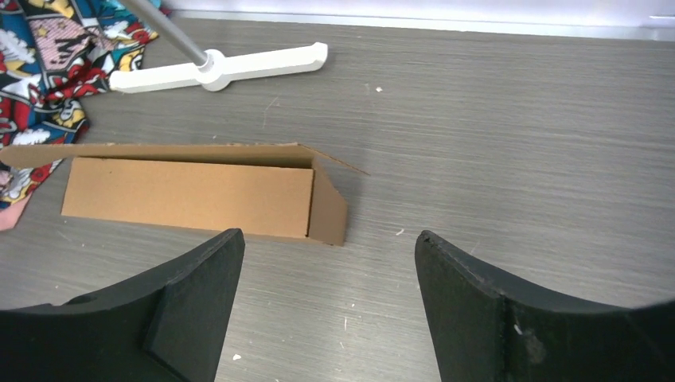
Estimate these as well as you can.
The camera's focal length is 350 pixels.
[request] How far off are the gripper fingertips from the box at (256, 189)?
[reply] ~169 millimeters
